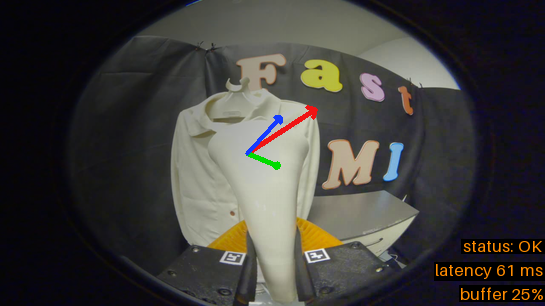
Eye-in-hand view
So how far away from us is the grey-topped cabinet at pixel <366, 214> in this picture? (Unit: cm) Approximately 40.3 cm.
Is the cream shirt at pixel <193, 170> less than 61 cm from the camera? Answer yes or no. yes
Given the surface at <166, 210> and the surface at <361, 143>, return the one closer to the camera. The closer one is the surface at <166, 210>.
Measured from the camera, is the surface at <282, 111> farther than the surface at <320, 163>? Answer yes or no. no
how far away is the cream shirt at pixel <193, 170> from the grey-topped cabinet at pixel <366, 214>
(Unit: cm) roughly 60.3 cm
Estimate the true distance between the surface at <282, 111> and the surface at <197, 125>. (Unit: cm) approx 21.5 cm
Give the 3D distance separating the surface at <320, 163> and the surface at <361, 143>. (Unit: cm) Somewhere around 27.6 cm.
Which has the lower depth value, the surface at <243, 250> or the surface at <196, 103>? Should be the surface at <243, 250>.
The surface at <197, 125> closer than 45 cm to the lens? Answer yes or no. yes
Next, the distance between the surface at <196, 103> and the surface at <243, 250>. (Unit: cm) Close to 71.9 cm.
